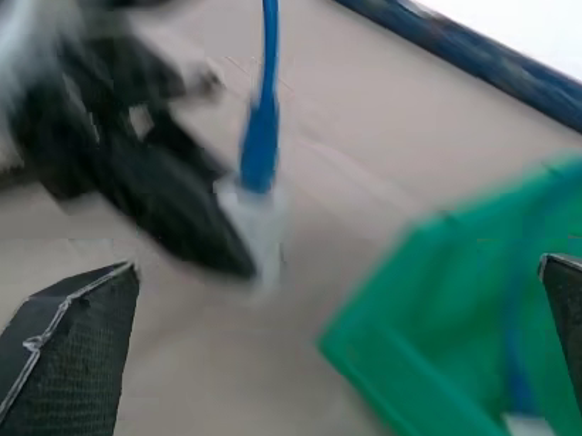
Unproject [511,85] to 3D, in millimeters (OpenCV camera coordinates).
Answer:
(221, -132, 560)

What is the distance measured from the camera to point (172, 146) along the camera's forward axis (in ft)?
0.679

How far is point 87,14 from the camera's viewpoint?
0.619 ft

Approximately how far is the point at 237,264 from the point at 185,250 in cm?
2.0

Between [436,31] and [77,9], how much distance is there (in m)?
0.492

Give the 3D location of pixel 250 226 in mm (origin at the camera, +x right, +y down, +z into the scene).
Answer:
(-13, 3, 181)

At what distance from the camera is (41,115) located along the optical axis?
0.649ft

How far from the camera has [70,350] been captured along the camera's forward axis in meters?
0.074

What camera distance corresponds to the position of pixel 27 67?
192 mm

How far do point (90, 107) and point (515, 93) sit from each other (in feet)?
1.558

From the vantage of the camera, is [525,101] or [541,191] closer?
[541,191]

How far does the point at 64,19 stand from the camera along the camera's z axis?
18.8 cm

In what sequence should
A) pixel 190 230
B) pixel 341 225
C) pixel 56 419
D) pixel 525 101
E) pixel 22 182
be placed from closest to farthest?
pixel 56 419, pixel 190 230, pixel 22 182, pixel 341 225, pixel 525 101

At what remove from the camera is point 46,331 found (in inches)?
2.73

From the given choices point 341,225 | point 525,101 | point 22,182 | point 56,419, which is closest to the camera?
point 56,419

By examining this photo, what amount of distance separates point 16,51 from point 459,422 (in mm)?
206

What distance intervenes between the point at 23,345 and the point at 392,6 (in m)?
0.641

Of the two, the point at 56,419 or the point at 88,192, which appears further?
the point at 88,192

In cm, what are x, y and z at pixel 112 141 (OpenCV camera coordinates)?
(-6.3, -2.7, 19.9)

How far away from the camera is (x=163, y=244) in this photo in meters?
0.194

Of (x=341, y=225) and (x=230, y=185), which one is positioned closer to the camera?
(x=230, y=185)

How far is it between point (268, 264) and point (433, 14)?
20.21 inches

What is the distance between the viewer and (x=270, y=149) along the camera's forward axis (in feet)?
0.602
